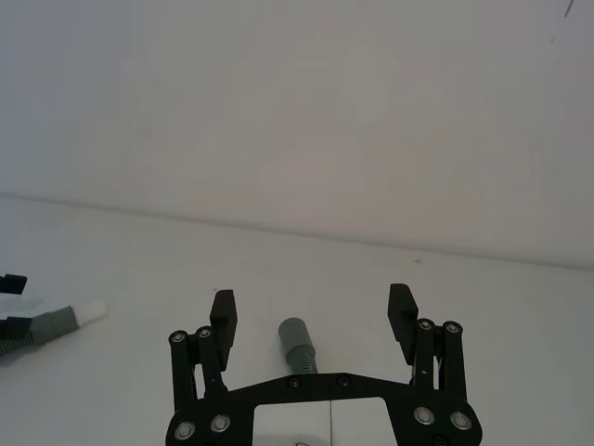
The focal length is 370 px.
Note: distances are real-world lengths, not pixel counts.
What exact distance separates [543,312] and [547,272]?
9.2 cm

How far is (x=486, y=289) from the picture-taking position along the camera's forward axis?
455 millimetres

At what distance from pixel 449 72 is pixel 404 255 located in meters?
0.242

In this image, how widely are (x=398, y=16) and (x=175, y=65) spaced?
0.296m

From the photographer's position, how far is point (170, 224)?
0.572 m

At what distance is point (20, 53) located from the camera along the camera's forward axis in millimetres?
531

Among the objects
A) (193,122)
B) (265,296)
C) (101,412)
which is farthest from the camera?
(193,122)

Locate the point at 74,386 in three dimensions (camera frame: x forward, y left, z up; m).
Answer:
(0.323, 0.200, -0.147)

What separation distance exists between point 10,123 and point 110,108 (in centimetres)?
19.5

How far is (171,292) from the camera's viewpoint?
0.433 metres

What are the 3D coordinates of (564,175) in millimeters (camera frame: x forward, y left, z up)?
(474, -349, 63)

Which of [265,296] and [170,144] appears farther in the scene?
[170,144]

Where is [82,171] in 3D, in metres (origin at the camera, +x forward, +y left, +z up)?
(0.615, 0.368, 0.088)

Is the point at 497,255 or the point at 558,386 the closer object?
the point at 558,386

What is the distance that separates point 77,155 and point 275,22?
0.396m

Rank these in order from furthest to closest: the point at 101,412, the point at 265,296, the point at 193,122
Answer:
the point at 193,122 → the point at 265,296 → the point at 101,412

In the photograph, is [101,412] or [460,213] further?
[460,213]

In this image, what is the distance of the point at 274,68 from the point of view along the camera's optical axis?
1.558ft

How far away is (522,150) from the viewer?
18.46 inches

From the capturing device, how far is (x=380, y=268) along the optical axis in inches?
19.02

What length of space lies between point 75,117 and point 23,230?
0.190 meters

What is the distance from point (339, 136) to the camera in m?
0.504

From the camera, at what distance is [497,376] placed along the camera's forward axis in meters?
0.347
